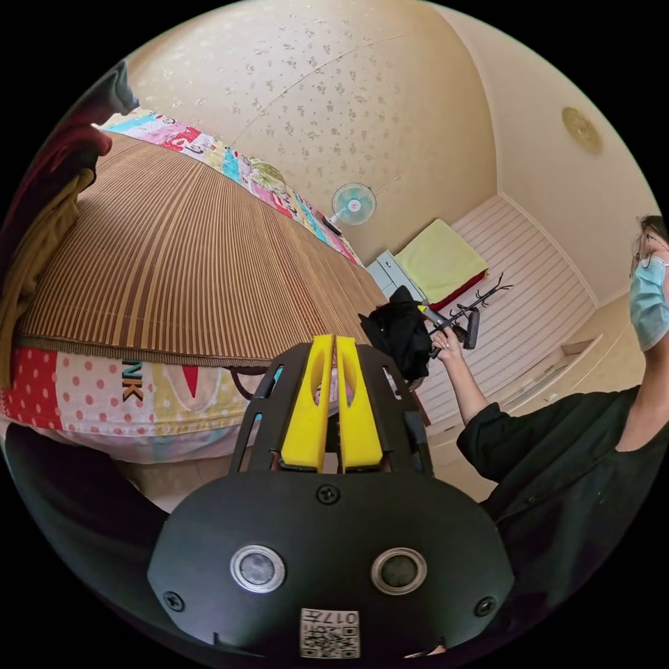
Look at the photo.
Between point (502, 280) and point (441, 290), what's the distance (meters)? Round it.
around 1.0 metres

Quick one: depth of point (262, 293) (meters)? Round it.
around 0.4 metres

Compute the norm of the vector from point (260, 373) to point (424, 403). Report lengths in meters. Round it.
around 2.9 metres

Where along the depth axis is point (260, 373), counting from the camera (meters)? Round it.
around 0.3 metres

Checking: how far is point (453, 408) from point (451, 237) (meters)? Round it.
around 2.4 metres

